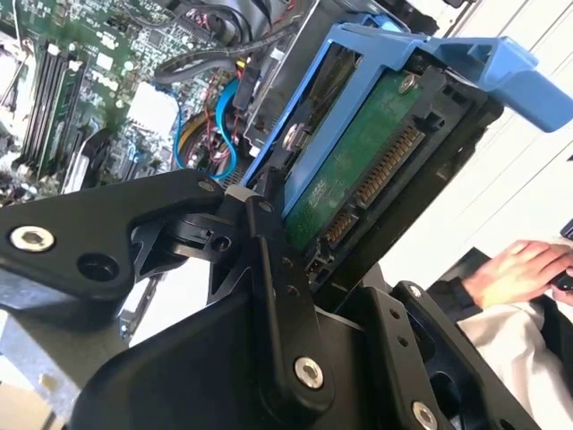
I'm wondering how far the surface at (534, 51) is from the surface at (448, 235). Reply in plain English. roughly 233 mm
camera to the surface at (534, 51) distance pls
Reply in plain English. Around 356 mm.
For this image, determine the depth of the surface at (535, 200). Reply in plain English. 450 mm, roughly.
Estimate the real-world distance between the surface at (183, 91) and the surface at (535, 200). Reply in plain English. About 448 mm apart.
